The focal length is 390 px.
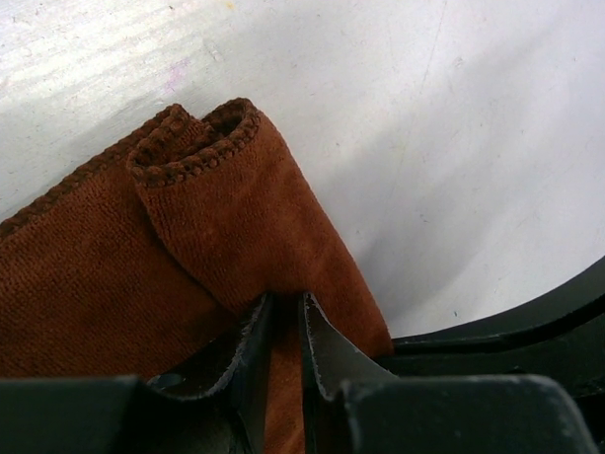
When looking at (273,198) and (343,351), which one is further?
(273,198)

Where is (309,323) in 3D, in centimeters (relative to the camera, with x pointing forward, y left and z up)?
(10.8, -0.2, -2.7)

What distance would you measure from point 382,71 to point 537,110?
0.141 m

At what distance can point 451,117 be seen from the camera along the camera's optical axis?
0.204m

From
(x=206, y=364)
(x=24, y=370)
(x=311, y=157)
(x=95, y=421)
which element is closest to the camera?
(x=95, y=421)

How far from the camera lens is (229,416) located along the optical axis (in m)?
0.069

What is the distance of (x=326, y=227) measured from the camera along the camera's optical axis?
14.7 cm

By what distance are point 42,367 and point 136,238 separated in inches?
1.76

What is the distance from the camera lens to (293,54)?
0.148 metres

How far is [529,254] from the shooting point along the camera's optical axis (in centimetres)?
28.0

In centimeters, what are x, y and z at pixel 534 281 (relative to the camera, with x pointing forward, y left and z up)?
(29.3, -18.0, -4.2)

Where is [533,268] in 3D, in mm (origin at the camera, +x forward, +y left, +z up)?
(288, -176, -32)

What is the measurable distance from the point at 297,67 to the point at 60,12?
0.255 feet

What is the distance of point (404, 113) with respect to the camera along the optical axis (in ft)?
0.607

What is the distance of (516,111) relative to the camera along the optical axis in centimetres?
23.7

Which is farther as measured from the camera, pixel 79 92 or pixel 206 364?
pixel 79 92

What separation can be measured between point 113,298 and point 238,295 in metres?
0.039

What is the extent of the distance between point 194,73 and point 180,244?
0.058 metres

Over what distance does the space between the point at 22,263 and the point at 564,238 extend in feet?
1.162

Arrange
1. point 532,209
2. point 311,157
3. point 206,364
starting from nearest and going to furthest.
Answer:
point 206,364 < point 311,157 < point 532,209

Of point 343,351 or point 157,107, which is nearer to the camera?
point 343,351

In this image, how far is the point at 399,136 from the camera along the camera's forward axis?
0.608 feet

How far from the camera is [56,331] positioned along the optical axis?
0.110 meters
